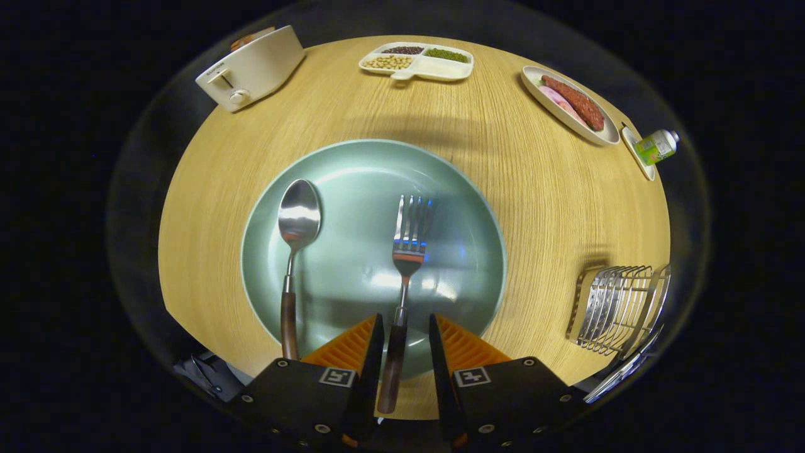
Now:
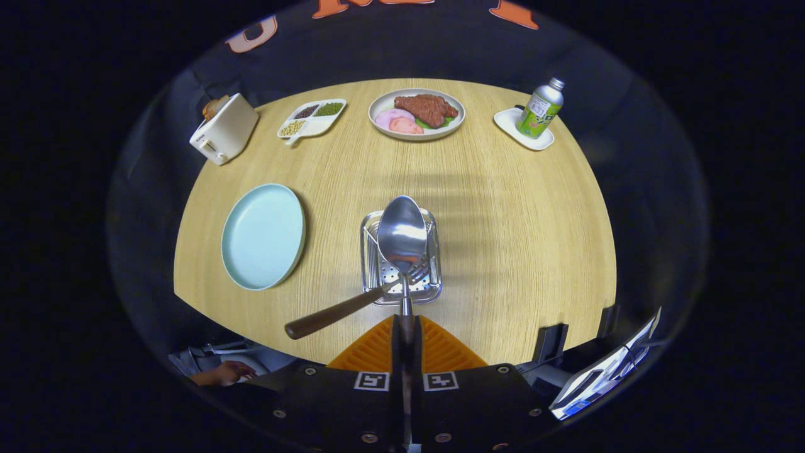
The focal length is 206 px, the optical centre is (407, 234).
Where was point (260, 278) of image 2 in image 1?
hidden
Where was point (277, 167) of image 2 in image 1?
[370, 111]
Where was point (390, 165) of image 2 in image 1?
[574, 160]
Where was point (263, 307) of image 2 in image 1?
hidden
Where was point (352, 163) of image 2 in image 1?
[530, 144]
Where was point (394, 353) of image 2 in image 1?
on the gripper
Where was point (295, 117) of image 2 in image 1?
[386, 52]
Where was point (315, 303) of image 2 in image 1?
hidden
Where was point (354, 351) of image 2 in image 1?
on the gripper
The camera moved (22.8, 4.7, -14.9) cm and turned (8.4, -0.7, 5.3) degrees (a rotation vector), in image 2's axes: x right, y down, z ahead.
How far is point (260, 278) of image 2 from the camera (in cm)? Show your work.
In image 1: hidden, so can't triangulate
Depth ≈ 28.1 cm
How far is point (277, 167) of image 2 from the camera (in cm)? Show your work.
In image 1: (370, 111)
Lens distortion: too large to triangulate
Depth ≈ 35.7 cm
